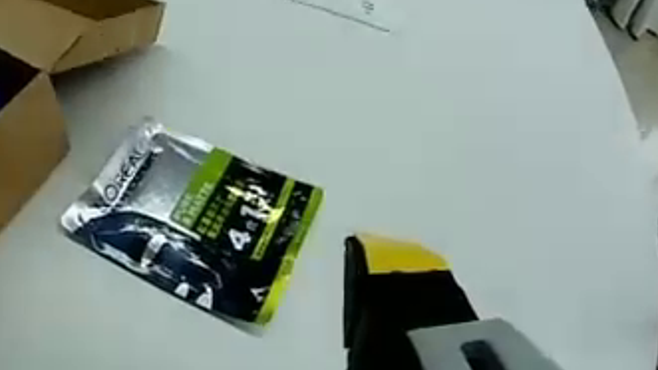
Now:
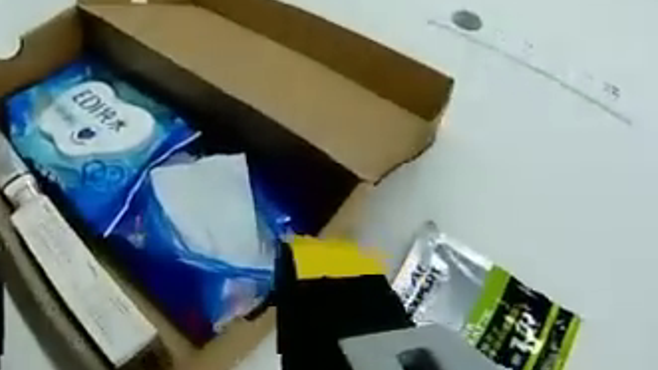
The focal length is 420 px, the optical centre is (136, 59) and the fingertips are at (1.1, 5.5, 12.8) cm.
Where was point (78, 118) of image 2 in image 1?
out of view
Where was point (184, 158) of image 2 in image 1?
out of view
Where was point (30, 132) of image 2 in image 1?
out of view
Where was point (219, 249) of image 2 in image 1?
out of view
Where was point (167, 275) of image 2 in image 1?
out of view
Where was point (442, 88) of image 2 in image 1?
[136, 5]
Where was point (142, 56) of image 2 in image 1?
out of view
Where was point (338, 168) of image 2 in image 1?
[25, 66]
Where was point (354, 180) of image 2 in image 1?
[35, 71]
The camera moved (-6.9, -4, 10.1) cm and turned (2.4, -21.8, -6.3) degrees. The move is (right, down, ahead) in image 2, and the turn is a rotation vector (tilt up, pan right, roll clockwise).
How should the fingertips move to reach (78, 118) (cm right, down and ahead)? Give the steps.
In image 1: out of view, so can't triangulate
Estimated depth ≈ 33.0 cm
Right of the camera = (x − centre x) × depth ÷ focal length = (78 − 136) × 33.0 ÷ 420 = -4.6 cm
Down from the camera = (y − centre y) × depth ÷ focal length = (118 − 59) × 33.0 ÷ 420 = 4.6 cm
Offset = (right, down, depth) − fingertips = (-4.6, 4.6, 33.0) − (1.1, 5.5, 12.8) = (-5.7, -0.9, 20.2) cm
Between the fingers? no
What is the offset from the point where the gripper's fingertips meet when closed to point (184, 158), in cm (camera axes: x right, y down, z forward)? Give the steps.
In image 1: out of view, so can't triangulate
Estimated depth ≈ 26.4 cm
Right of the camera = (x − centre x) × depth ÷ focal length = (184 − 136) × 26.4 ÷ 420 = 3.0 cm
Down from the camera = (y − centre y) × depth ÷ focal length = (158 − 59) × 26.4 ÷ 420 = 6.2 cm
Offset = (right, down, depth) − fingertips = (3.0, 6.2, 26.4) − (1.1, 5.5, 12.8) = (1.9, 0.7, 13.6) cm
Between the fingers? no
